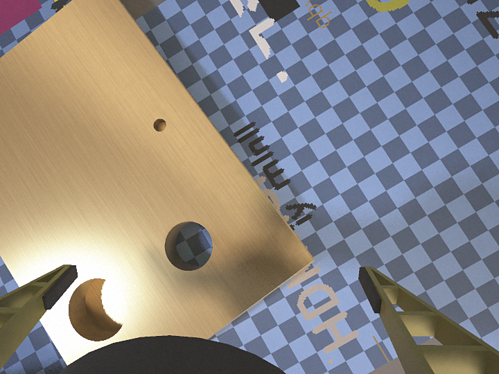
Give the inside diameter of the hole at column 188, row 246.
0.022 metres.
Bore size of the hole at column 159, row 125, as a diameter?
0.006 metres.
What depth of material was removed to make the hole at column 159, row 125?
0.006 metres.
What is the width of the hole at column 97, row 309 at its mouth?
0.028 metres.
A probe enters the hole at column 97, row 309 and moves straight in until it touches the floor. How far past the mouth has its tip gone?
0.013 metres.
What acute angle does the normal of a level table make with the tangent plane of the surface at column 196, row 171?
90°.
